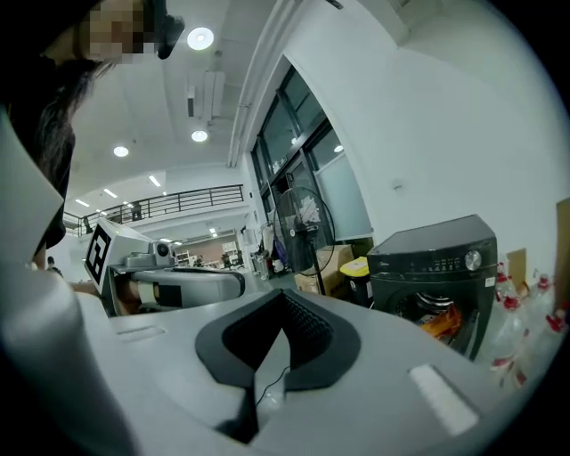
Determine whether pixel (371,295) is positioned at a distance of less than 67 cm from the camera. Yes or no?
No
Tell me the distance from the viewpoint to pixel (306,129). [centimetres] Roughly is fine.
Its depth is about 204 cm.
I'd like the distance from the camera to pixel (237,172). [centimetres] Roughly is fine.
Approximately 545 cm.
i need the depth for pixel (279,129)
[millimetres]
It's about 3062 mm away.
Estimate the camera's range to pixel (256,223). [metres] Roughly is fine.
Pixel (256,223) sits about 4.69 m away.
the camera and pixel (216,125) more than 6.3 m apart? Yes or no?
No
